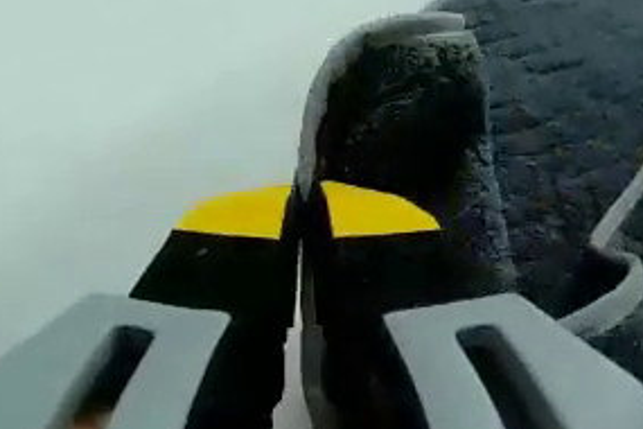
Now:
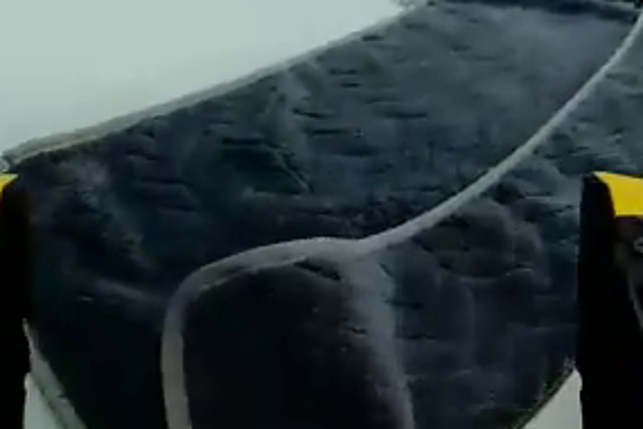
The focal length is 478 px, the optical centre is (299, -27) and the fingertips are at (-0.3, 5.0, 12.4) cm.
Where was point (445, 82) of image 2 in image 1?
[583, 16]
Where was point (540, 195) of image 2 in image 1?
out of view
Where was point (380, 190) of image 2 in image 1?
[562, 176]
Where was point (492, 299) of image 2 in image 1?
out of view
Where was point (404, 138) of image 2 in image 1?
[568, 96]
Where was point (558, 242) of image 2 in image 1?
out of view
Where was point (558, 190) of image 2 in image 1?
out of view
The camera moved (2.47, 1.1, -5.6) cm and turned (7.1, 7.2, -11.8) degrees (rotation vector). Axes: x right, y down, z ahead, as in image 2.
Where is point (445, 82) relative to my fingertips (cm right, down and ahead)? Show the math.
Match in image 1: (583, 16)
Lens distortion: too large to triangulate
Depth by eye ≈ 29.9 cm
Right of the camera ≈ 9.6 cm
Down from the camera ≈ 7.1 cm
From the fingertips = (right, down, depth) − fingertips = (9.6, 7.1, 29.9) − (-0.3, 5.0, 12.4) = (9.9, 2.1, 17.5) cm
Between the fingers? no
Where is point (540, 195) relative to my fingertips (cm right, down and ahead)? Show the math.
Match in image 1: out of view, so can't triangulate
Depth by eye ≈ 19.8 cm
Right of the camera ≈ 12.0 cm
Down from the camera ≈ 11.0 cm
From the fingertips = (right, down, depth) − fingertips = (12.0, 11.0, 19.8) − (-0.3, 5.0, 12.4) = (12.3, 6.0, 7.4) cm
Between the fingers? no
